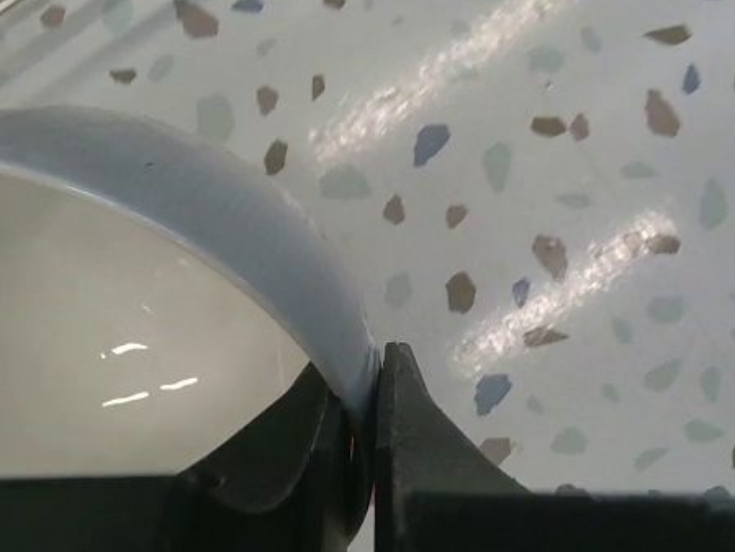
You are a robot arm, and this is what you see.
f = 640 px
What's the 3D distance the surface at [640, 510] to the surface at [639, 333] in centimeters?

Approx. 24.3 centimeters

What's the 3D distance the surface at [167, 408] to the surface at [136, 128] in centimeters?

Approx. 8.5 centimeters

What's the 3D distance the surface at [347, 108] to the surface at [513, 397] in centimeters?

Approx. 13.3 centimeters

